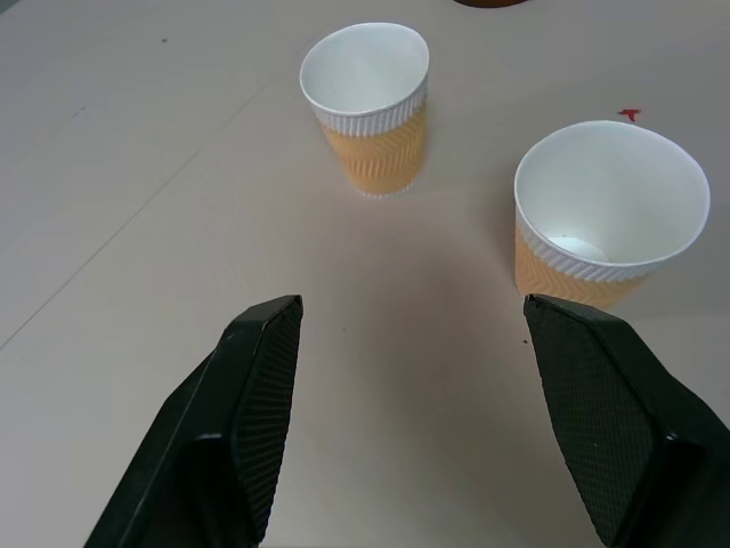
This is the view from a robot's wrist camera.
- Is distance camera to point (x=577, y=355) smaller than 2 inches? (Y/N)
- N
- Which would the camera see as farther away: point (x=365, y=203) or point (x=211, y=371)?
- Point (x=365, y=203)
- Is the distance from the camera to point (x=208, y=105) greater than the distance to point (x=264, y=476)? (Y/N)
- Y
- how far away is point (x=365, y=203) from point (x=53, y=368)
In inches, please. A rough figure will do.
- 10 inches
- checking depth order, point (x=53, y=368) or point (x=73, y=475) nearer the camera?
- Point (x=73, y=475)
